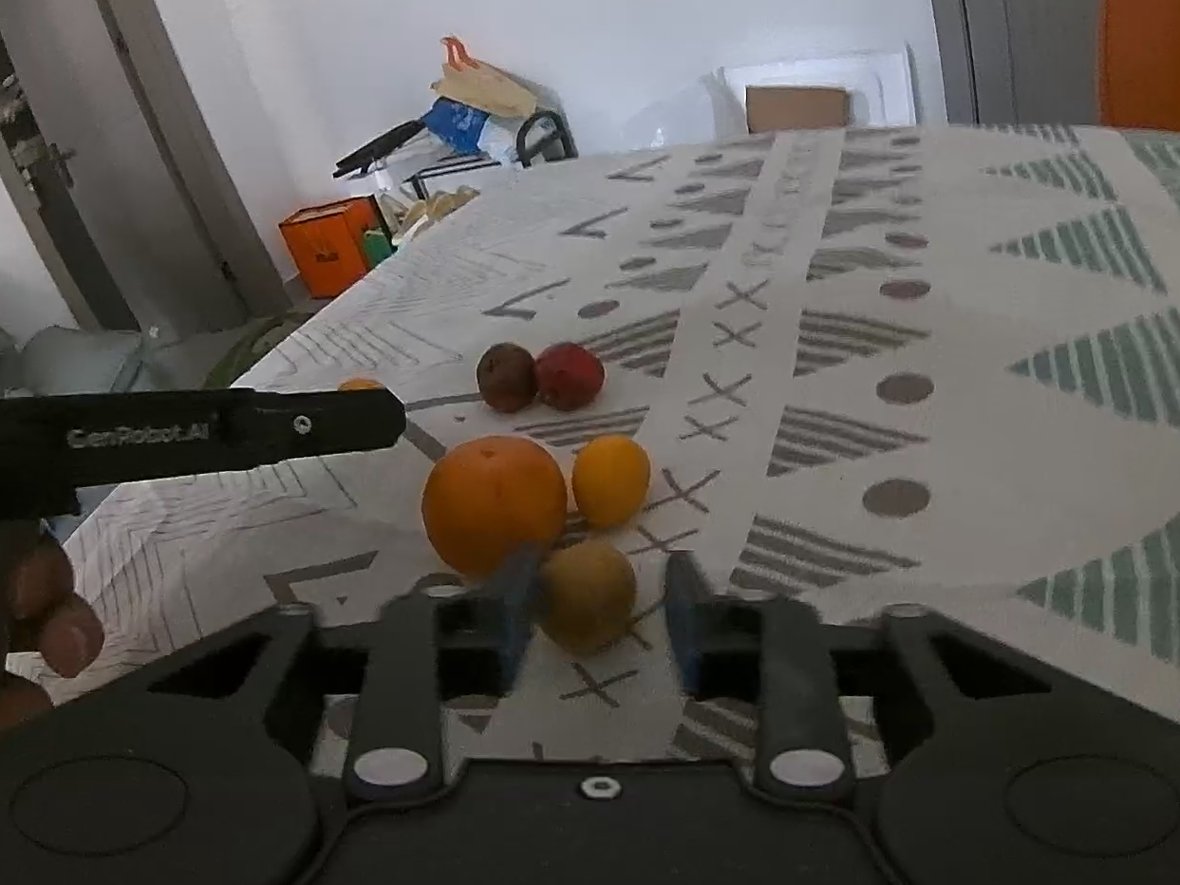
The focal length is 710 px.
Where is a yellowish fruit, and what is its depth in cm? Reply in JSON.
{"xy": [588, 582], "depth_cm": 13.5}
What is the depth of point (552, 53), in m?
1.727
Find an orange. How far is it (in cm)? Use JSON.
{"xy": [493, 497], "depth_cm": 18.5}
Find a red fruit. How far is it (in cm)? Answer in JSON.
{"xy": [571, 372], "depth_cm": 25.0}
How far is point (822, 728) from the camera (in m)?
0.062
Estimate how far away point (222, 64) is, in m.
2.133
